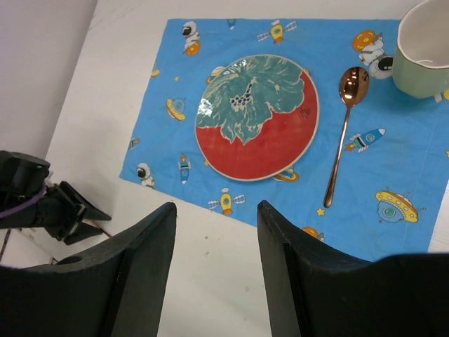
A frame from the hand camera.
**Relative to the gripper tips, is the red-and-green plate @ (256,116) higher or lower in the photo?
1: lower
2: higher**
2

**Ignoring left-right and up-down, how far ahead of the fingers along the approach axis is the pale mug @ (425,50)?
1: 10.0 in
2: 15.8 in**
1

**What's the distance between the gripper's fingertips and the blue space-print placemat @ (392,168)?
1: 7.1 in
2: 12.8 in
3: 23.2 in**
2

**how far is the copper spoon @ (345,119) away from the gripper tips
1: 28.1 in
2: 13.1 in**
2

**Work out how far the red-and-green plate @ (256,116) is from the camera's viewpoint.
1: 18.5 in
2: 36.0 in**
1

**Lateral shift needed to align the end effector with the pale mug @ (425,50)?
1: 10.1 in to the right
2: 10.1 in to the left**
1

